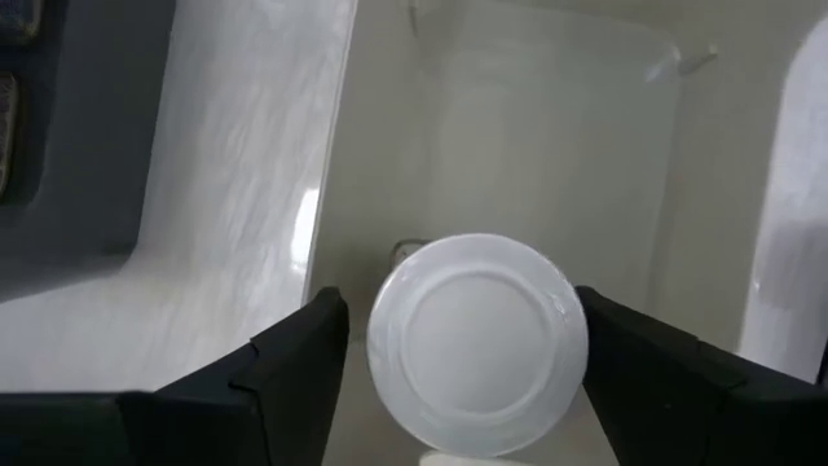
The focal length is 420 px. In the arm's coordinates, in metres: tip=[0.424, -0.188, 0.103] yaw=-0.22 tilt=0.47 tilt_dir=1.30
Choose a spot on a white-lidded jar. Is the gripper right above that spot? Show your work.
White-lidded jar: pixel (478, 339)
Where the gripper would land: (456, 311)
Offset right in the image ≈ 0.001 m
Offset up in the image ≈ -0.003 m
Image right, in the arm's axes = (cos(yaw), sin(yaw)) = (cos(-0.22), sin(-0.22)) = (0.976, -0.218)
Image up, in the arm's axes = (-sin(yaw), cos(yaw)) = (0.218, 0.976)
Move = offset right · image right + offset up · image up = 0.001 · (0.976, -0.218) + (-0.003) · (0.218, 0.976) = (0.000, -0.003) m
Target = tip + move = (0.424, -0.188) + (0.000, -0.003) = (0.424, -0.191) m
Distance to move = √(0.000² + (-0.003)²) = 0.003 m
Lined up (within 0.02 m)? 0.003 < 0.02, so yes
